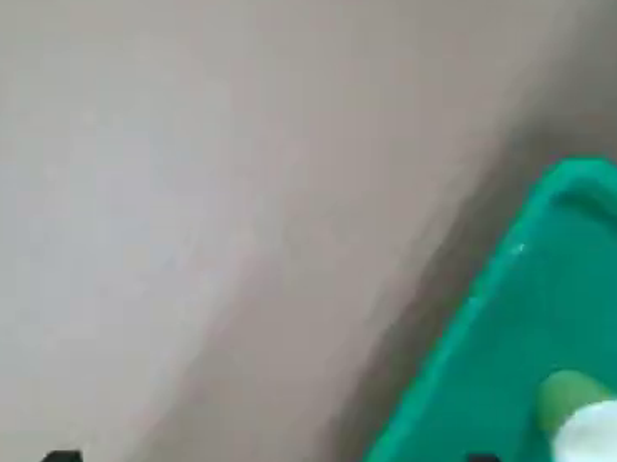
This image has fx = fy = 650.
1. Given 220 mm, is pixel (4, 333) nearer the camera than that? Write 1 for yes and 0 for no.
0
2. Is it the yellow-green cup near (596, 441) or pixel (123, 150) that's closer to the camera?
the yellow-green cup near (596, 441)
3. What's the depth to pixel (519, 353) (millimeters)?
469 mm
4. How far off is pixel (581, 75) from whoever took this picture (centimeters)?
44.9 cm
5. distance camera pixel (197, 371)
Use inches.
19.3 in
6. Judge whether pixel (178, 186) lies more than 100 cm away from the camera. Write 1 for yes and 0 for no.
0
